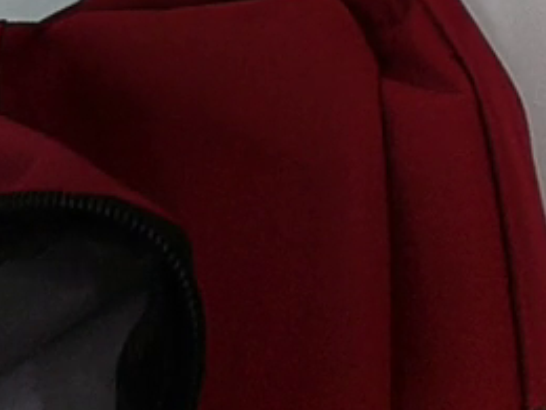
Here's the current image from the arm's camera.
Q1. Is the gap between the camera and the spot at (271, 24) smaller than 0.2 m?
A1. no

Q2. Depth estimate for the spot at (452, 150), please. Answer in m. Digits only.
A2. 0.281

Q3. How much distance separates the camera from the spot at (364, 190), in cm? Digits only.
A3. 27.3

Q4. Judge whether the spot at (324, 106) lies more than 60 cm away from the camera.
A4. no

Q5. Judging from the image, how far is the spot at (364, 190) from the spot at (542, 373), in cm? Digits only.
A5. 9.8

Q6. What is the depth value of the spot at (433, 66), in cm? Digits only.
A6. 29.2

